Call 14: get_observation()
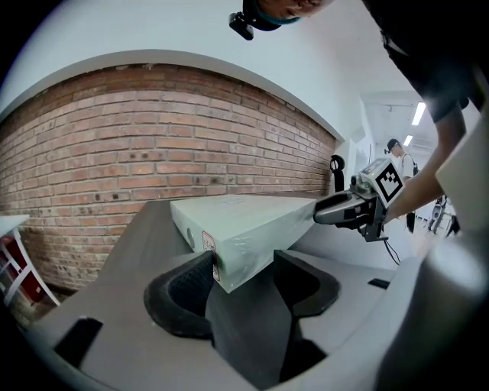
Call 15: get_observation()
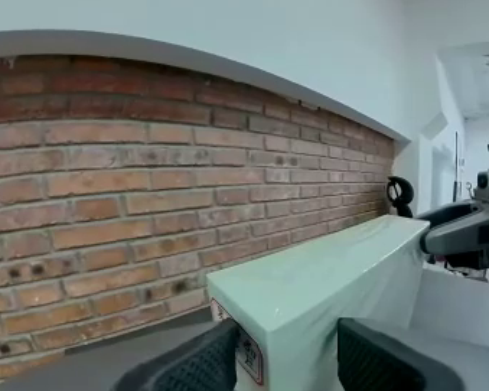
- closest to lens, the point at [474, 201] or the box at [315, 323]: The box at [315, 323].
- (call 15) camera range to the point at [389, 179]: 1123 mm.
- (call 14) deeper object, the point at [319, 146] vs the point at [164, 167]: The point at [319, 146].
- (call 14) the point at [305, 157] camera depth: 961 mm.
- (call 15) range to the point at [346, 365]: 72 mm.
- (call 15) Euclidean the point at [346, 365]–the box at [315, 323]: 25 mm.
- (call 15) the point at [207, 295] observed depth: 634 mm.
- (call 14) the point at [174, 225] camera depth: 296 mm.
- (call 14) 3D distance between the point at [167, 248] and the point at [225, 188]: 466 mm.
